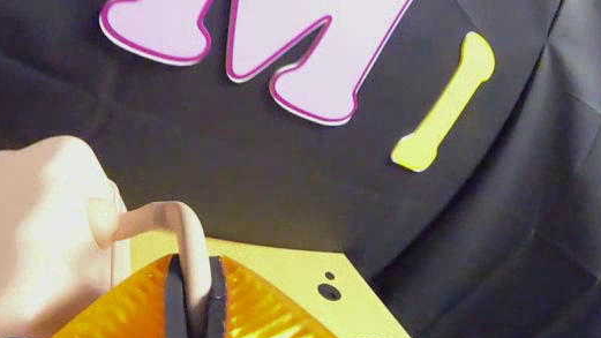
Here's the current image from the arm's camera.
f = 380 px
point (181, 132) depth estimate: 424mm
point (287, 165) depth estimate: 541mm
point (315, 114) depth estimate: 494mm
point (307, 154) depth estimate: 543mm
point (328, 50) depth estimate: 433mm
point (248, 195) depth estimate: 551mm
point (457, 73) camera range: 605mm
3D distance between point (307, 154) and point (315, 114): 76mm
